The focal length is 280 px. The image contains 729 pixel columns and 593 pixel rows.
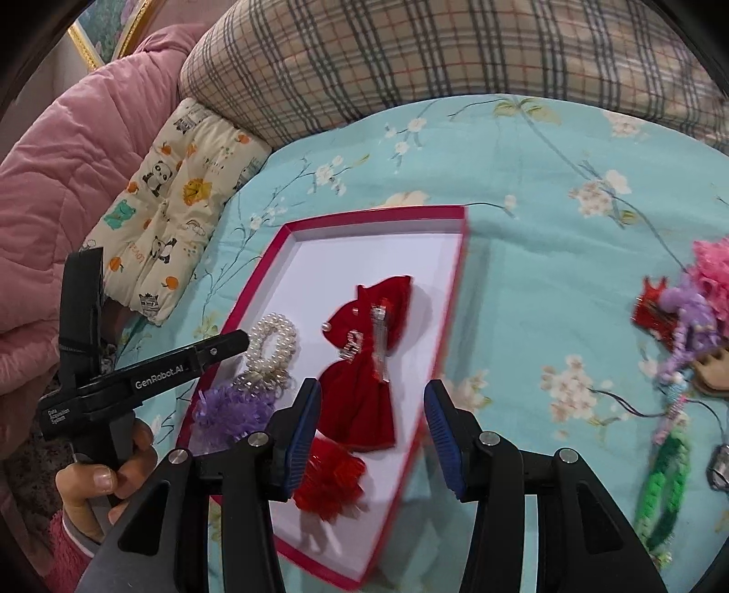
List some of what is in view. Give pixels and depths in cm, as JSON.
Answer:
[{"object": "bed", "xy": [538, 256], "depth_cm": 19.4}, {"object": "red bow", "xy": [369, 361], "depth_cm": 18.2}]

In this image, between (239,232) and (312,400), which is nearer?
(312,400)

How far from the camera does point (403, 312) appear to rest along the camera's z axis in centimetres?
20.2

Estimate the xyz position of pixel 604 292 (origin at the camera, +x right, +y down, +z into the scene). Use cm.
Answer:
(17.7, -1.5, 15.7)

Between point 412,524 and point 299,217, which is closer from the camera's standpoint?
point 412,524

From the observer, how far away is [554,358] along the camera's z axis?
0.15 metres

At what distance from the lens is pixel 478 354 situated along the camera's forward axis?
0.17 metres

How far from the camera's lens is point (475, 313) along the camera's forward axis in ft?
0.62

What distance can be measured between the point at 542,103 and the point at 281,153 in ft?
1.44

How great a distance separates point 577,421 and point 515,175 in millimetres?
217

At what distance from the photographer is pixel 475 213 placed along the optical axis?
9.06 inches

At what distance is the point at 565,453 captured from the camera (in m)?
0.06

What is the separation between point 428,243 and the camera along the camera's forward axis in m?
0.24

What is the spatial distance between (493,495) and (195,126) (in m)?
0.66

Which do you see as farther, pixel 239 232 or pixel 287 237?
pixel 239 232

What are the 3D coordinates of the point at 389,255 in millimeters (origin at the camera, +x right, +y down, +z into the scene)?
(18, -52, 252)

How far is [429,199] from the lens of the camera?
25.8cm

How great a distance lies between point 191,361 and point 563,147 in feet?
1.20
